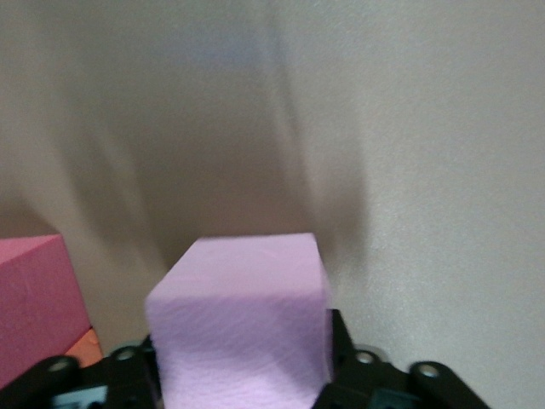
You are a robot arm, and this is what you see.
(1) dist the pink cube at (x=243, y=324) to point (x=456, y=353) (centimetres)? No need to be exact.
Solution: 13 cm.
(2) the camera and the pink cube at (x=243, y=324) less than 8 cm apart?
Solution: Nope.
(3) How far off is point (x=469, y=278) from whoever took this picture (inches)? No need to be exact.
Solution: 6 in.
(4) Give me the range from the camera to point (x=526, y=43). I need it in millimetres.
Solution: 132 mm.
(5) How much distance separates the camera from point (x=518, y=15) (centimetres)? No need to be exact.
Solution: 13 cm.
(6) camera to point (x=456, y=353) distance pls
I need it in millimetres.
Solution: 173 mm.
